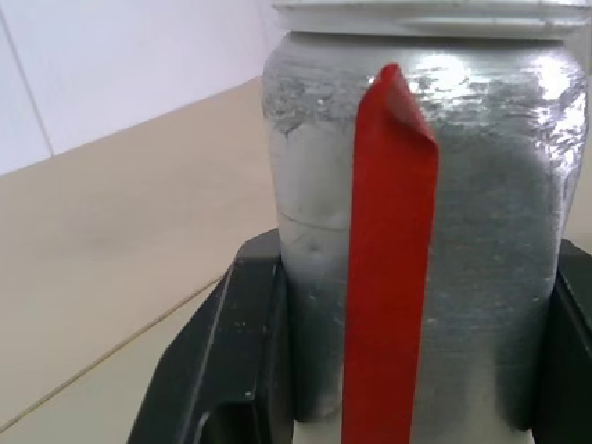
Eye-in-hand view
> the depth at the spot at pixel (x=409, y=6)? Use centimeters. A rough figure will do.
6 cm
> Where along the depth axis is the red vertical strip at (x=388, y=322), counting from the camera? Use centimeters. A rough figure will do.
6 cm
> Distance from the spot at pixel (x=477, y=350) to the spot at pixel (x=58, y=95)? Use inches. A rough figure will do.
26 in
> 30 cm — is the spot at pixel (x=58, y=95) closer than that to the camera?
no
